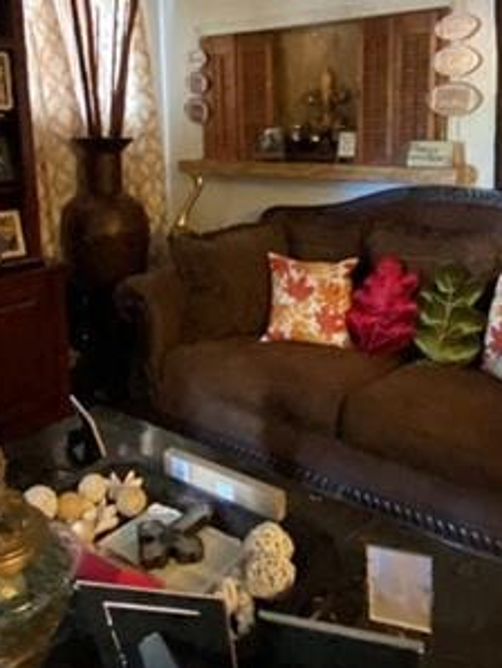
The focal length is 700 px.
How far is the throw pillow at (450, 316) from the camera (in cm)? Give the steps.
Endpoints: (451, 266), (451, 365)
Real size: about 31.6 cm
Size in the image = 365 - 266 = 99 px
Distance from the camera = focal length * real size / size in the image = 700 * 31.6 / 99 = 223.4 cm
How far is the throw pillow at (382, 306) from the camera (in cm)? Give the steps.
Endpoints: (385, 257), (385, 356)
Real size: about 34.1 cm
Size in the image = 356 - 257 = 99 px
Distance from the camera = focal length * real size / size in the image = 700 * 34.1 / 99 = 241.1 cm
